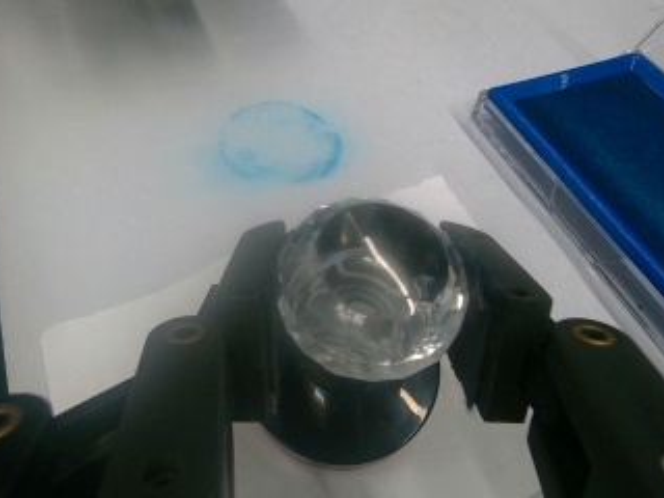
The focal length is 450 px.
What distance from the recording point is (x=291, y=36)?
0.219 meters

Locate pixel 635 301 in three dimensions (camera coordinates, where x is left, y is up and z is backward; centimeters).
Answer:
(-10.1, -1.8, -15.1)

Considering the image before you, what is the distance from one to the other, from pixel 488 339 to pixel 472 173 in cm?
11.6

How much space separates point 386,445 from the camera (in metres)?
0.098

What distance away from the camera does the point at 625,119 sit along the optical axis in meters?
0.185

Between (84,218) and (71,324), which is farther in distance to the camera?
(84,218)

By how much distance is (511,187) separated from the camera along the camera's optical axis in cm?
17.9

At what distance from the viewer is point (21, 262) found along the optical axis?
0.471 feet

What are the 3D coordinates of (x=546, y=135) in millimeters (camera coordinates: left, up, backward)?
(-83, 44, -175)

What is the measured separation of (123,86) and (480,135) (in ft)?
0.504

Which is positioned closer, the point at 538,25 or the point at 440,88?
the point at 440,88

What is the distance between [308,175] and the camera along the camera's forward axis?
0.173 metres

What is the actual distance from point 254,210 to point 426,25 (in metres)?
0.145

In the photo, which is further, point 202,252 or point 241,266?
point 202,252

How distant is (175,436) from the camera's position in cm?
5.2

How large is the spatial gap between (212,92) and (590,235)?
0.159 metres

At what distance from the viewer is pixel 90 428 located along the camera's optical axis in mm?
63

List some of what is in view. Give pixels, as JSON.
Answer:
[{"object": "stamp", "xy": [368, 285]}]
